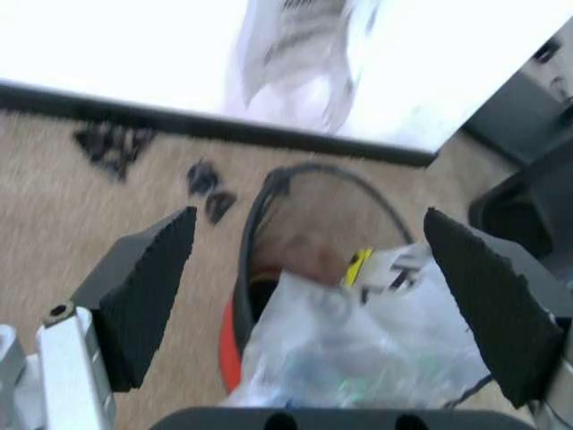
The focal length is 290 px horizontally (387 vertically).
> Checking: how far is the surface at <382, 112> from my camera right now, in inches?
I'd say 25.7 inches.
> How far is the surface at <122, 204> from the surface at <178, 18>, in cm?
Roughly 25.0 centimeters in a straight line.
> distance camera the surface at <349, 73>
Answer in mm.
377 millimeters.
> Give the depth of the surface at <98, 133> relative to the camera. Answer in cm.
Close to 51.4 centimeters.
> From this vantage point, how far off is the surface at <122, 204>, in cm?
Close to 49.9 centimeters.
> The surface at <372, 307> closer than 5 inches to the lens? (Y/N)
N
